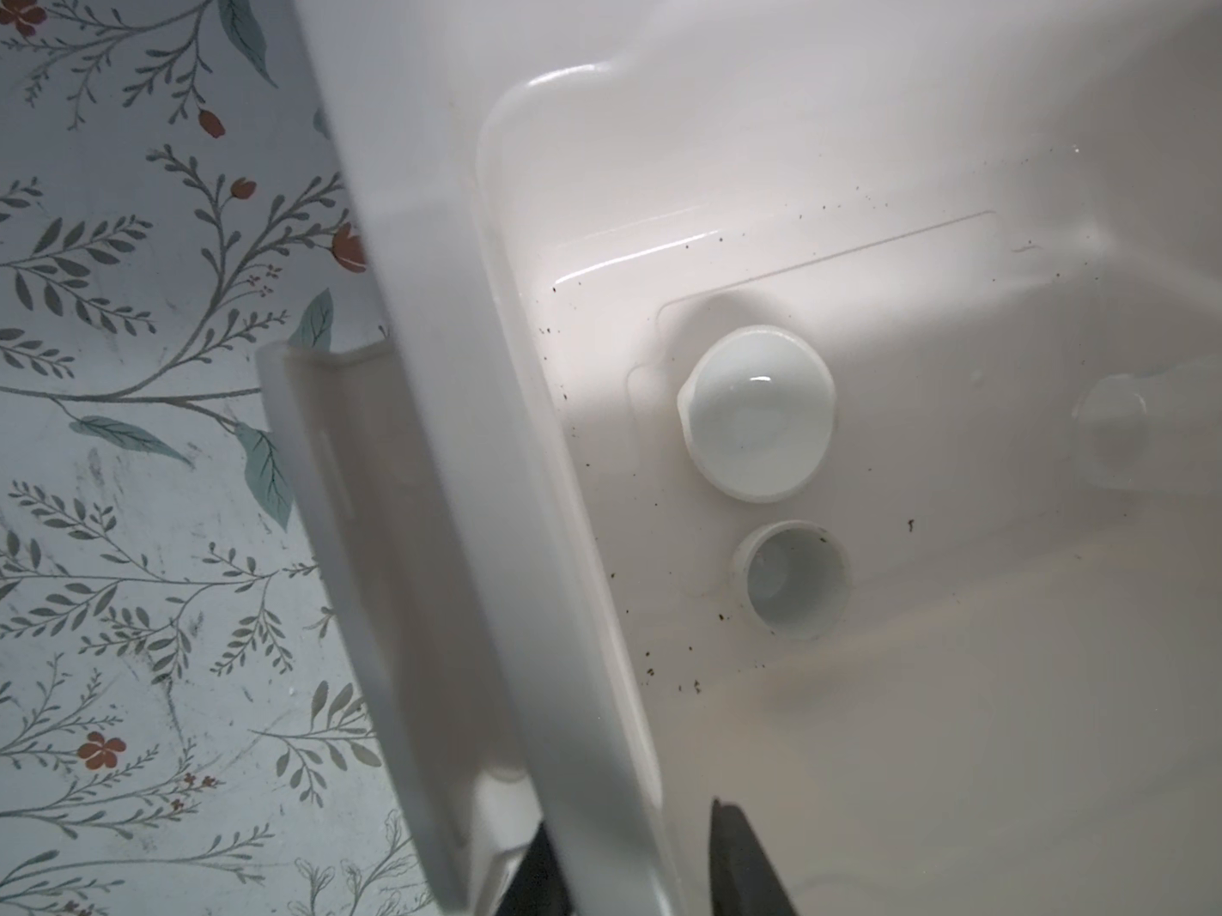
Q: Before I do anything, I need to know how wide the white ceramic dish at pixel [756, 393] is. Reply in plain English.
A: The span of the white ceramic dish at pixel [756, 393] from edge to edge is 6.5cm.
